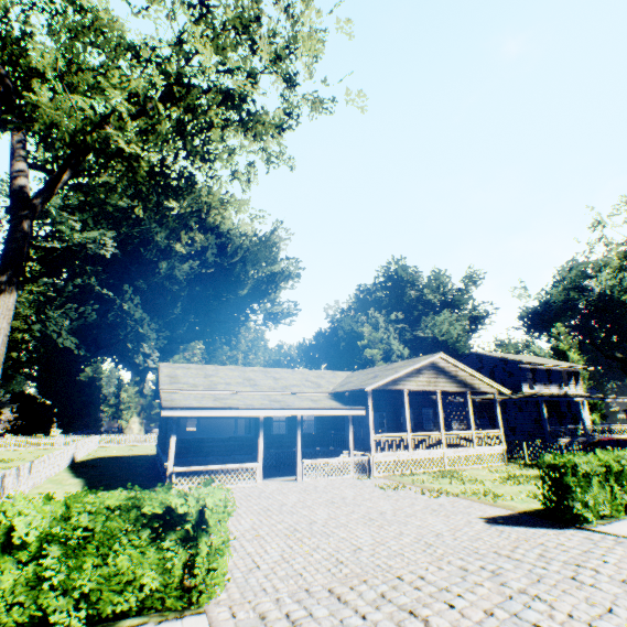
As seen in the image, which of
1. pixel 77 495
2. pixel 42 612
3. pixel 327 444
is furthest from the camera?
pixel 327 444

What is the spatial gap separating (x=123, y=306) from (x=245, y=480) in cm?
3161

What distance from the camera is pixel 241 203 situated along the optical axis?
560 inches

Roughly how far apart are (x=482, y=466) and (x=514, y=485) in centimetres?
601

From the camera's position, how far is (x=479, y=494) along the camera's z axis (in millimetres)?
14200

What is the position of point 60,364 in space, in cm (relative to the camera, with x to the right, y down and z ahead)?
(-3771, 752, 5203)

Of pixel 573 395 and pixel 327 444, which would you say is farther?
pixel 573 395

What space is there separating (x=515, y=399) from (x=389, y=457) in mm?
18191

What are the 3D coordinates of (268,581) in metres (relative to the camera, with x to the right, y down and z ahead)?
(-0.87, 5.14, 6.80)

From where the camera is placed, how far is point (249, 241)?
4873cm

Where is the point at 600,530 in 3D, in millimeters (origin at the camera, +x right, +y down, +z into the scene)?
(7533, 5710, 9417)

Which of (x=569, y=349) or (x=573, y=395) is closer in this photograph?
(x=573, y=395)

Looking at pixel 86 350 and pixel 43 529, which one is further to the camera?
pixel 86 350

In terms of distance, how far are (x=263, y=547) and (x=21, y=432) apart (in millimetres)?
57998

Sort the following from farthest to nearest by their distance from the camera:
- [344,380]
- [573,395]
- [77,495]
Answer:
[573,395], [344,380], [77,495]

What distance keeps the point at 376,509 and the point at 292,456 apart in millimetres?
10930

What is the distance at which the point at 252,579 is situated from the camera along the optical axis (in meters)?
6.89

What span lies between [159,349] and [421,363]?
40.5 m

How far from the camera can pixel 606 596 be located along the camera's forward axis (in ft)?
19.9

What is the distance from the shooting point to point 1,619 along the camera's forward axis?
4610 mm

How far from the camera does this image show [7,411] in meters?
71.8

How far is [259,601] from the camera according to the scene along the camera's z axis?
6053 mm

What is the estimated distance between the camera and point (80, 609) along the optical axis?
18.2 feet
